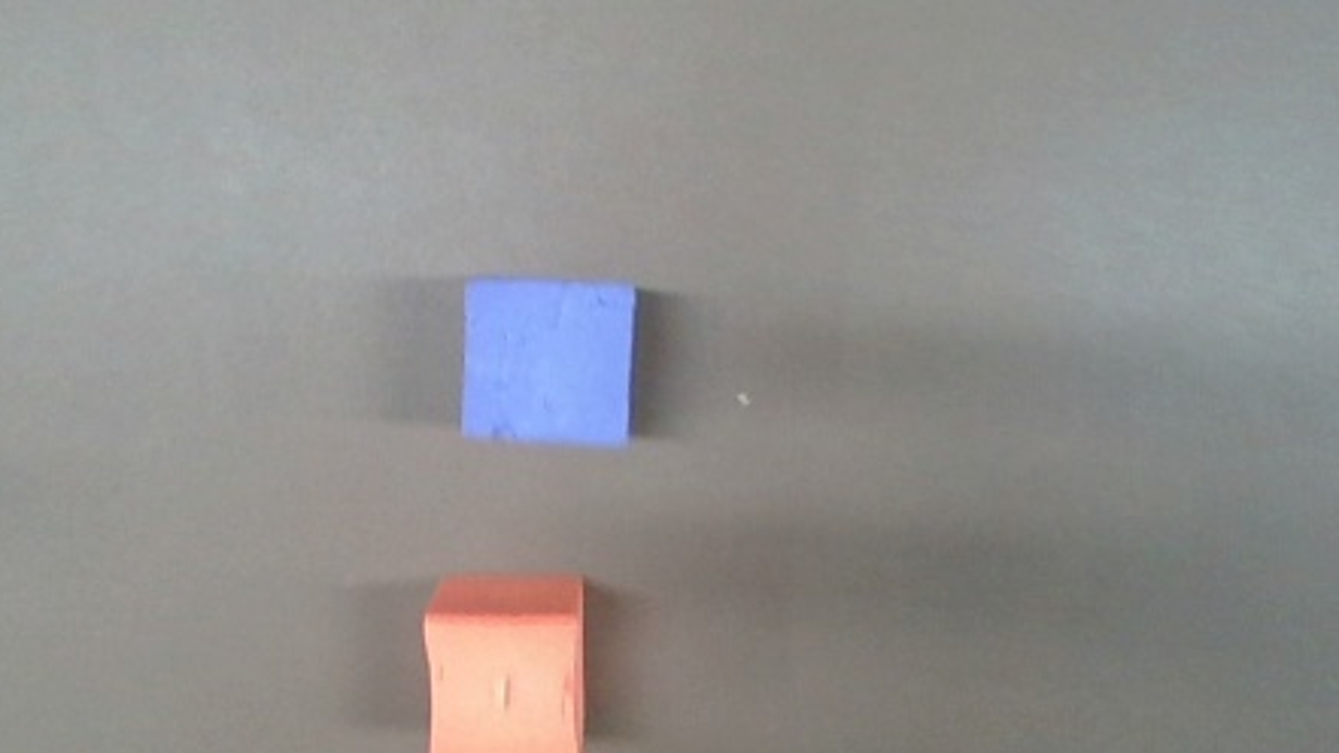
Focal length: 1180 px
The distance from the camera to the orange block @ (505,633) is 45.2 centimetres.
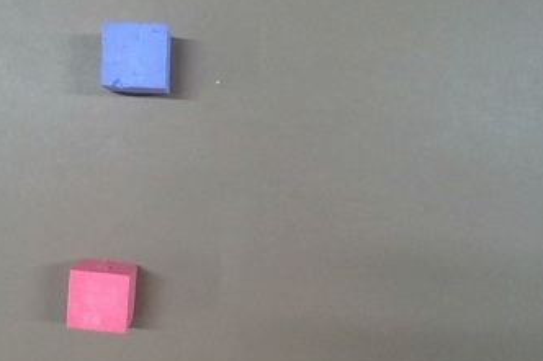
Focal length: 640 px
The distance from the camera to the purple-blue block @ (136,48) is 58.9 centimetres.
